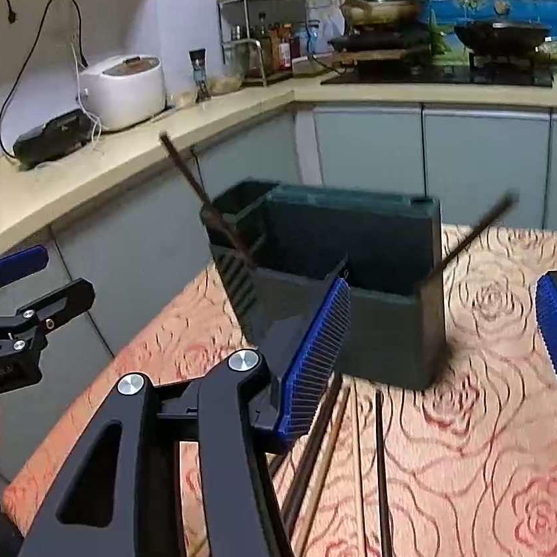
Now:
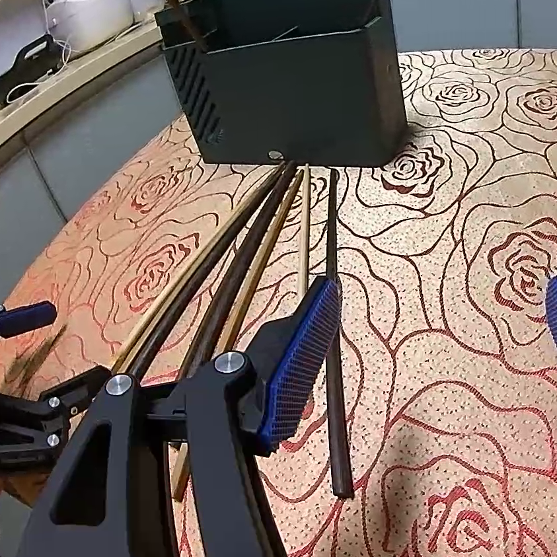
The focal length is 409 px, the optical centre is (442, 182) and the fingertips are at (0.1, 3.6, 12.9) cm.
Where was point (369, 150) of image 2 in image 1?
[410, 369]
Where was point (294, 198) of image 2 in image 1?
[343, 417]
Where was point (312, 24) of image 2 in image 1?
[361, 251]
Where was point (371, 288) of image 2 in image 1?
[416, 521]
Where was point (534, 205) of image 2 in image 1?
[554, 450]
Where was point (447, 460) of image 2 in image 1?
out of view
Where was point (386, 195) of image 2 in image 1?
[427, 428]
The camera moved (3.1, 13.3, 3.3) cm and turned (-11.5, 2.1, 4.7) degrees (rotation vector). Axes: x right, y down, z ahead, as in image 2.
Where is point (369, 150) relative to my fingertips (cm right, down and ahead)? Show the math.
In image 1: (410, 369)
Lens distortion: too large to triangulate
Estimated depth: about 32.1 cm
Right of the camera: about -5.9 cm
Down from the camera: about -2.5 cm
From the fingertips = (right, down, depth) - fingertips = (-5.9, -2.5, 32.1) - (0.1, 3.6, 12.9) = (-6.0, -6.1, 19.2) cm
Is that point where the fingertips would close? no
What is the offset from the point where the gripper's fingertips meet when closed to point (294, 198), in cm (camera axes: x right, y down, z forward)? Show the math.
In image 1: (343, 417)
Lens distortion: too large to triangulate
Estimated depth: about 30.0 cm
Right of the camera: about -11.4 cm
Down from the camera: about 1.2 cm
From the fingertips = (right, down, depth) - fingertips = (-11.4, 1.2, 30.0) - (0.1, 3.6, 12.9) = (-11.5, -2.4, 17.1) cm
Is that point where the fingertips would close? no
